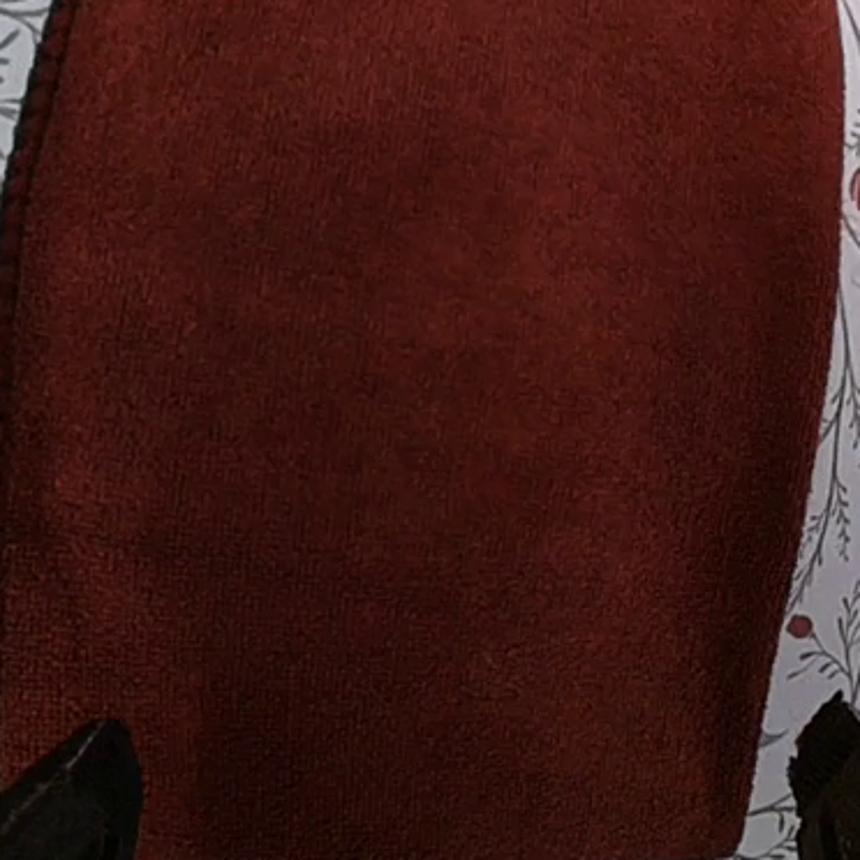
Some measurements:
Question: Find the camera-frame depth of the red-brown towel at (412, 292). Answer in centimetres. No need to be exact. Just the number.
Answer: 12

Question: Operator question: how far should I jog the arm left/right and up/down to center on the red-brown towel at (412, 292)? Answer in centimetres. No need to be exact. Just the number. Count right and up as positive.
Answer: (-1, +4)

